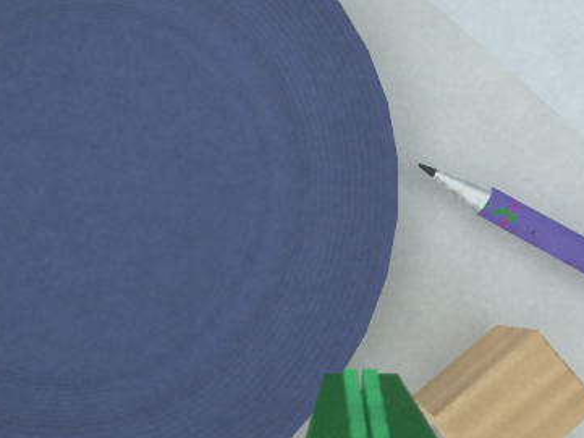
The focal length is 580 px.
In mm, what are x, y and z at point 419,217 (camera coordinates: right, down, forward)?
(40, -1, 180)

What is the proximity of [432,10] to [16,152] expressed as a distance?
142mm

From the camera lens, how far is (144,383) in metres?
0.168

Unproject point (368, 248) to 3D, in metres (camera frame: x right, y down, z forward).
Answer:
(0.021, 0.008, 0.163)

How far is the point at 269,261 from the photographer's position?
0.171 meters

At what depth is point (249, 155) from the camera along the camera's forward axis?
0.590 feet

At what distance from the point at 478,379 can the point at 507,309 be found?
0.040 m

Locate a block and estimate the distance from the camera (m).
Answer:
(505,403), 0.140 m

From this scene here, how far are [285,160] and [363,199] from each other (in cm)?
2.7

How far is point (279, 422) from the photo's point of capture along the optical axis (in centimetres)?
15.7

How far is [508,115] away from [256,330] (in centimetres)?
10.4

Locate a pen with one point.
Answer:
(578, 252)

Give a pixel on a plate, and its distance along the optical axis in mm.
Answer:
(112,204), 179 mm

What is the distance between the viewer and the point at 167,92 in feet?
0.601

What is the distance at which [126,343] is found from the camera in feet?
0.567

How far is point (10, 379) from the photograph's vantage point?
6.71 inches

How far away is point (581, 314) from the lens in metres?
0.175
